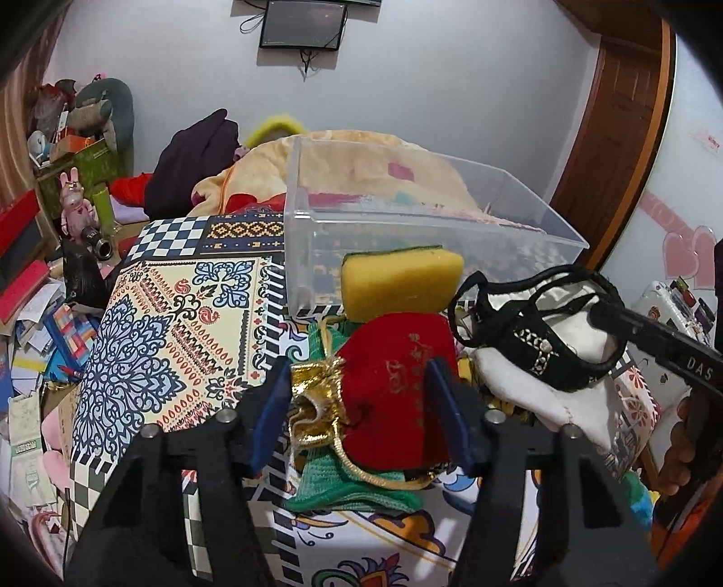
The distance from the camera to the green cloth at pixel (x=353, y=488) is 9 cm.
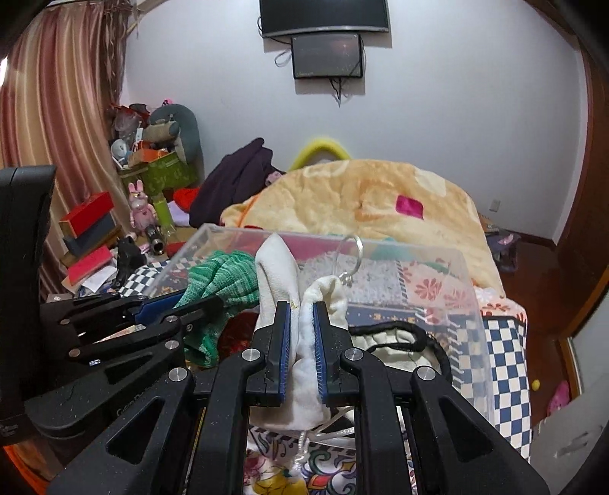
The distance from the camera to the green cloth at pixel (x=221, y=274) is 16 cm.
